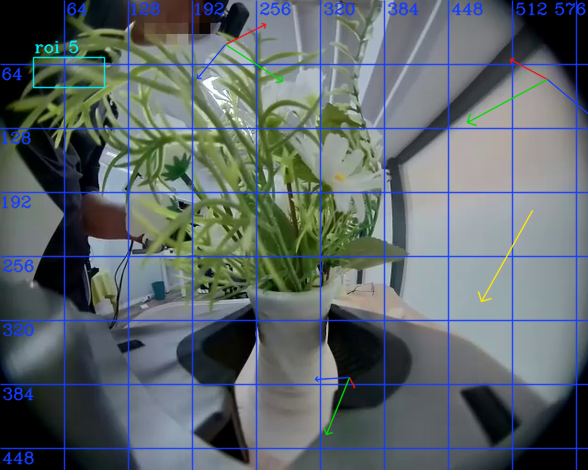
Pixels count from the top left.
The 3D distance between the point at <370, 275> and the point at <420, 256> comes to 89.2 centimetres.
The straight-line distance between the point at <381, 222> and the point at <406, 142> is 86.3 centimetres.
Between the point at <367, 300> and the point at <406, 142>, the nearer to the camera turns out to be the point at <367, 300>.
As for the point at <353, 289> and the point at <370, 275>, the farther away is the point at <370, 275>.
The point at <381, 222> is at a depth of 139.9 centimetres.
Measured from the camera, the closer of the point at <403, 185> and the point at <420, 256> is the point at <420, 256>.
